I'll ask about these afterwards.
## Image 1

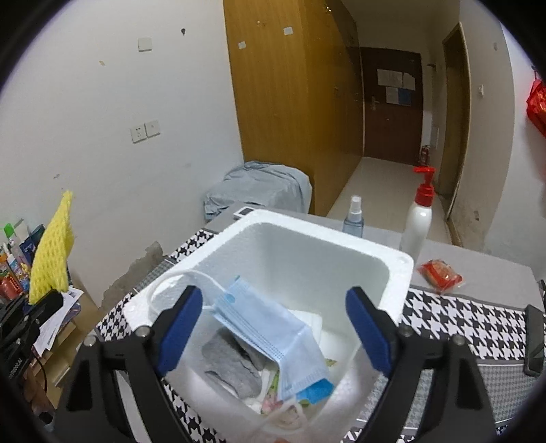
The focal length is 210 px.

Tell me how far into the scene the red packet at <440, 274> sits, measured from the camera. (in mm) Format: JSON {"result_mm": 276}
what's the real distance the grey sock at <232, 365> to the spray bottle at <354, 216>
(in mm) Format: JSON {"result_mm": 274}
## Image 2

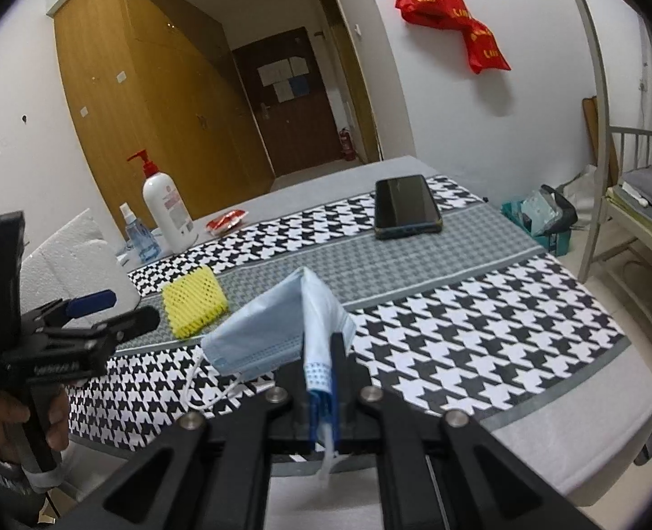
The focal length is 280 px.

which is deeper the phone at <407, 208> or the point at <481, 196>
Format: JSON {"result": "point at <481, 196>"}
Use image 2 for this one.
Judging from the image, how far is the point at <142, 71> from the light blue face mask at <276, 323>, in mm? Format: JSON {"result_mm": 1751}
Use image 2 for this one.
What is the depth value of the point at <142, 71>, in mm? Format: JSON {"result_mm": 1018}
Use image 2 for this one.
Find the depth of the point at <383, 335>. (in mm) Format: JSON {"result_mm": 192}
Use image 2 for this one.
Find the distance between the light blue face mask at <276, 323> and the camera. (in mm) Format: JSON {"result_mm": 159}
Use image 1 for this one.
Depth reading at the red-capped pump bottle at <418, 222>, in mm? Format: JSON {"result_mm": 235}
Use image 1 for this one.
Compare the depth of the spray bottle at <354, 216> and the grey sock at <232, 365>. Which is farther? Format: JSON {"result": "spray bottle"}
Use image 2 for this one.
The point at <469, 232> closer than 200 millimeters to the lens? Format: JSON {"result": false}
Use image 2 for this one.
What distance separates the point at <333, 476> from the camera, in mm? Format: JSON {"result_mm": 117}
